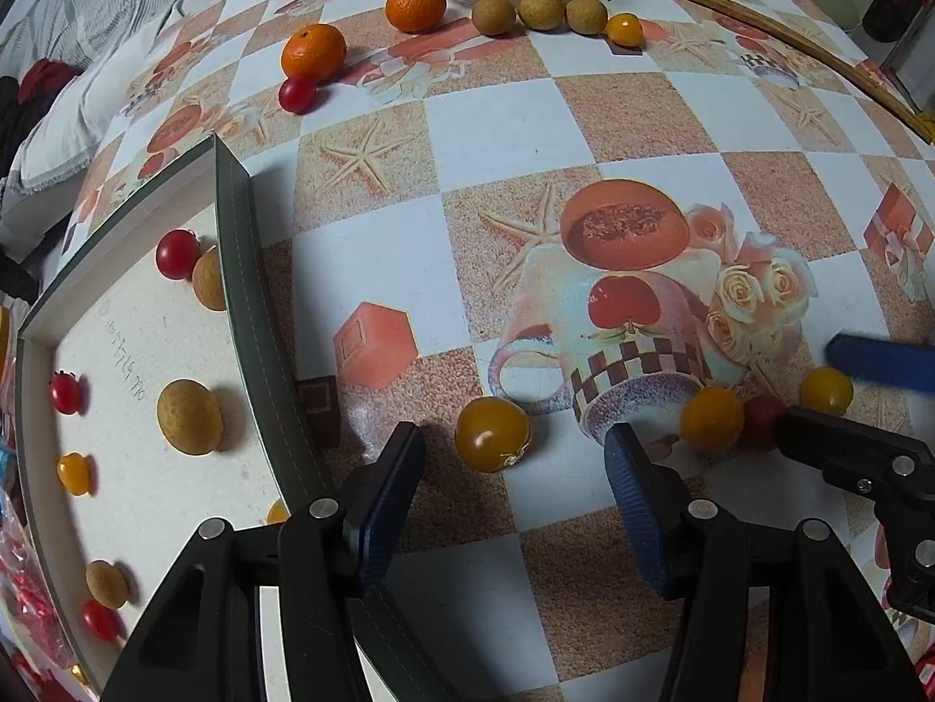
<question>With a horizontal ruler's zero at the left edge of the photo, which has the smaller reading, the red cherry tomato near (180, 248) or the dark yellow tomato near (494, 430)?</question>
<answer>The red cherry tomato</answer>
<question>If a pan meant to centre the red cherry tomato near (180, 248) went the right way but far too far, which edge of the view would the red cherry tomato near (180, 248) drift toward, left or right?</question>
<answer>Right</answer>
